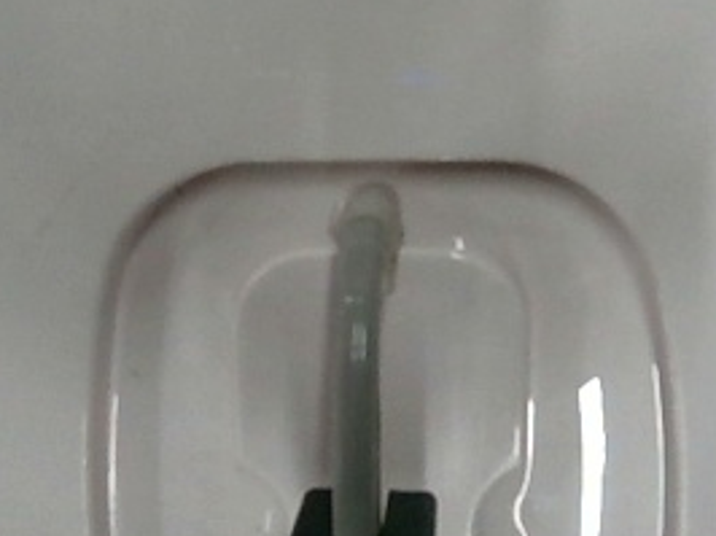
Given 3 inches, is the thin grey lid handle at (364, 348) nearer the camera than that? no
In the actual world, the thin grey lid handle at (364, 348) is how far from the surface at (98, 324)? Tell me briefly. Approximately 2 inches.
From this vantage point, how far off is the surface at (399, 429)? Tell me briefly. About 7 inches.
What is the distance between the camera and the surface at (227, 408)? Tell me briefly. 7 inches or so.
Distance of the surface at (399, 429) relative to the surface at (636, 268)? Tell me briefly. Just about 2 inches.
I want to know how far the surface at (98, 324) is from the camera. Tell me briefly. That's 7 inches.
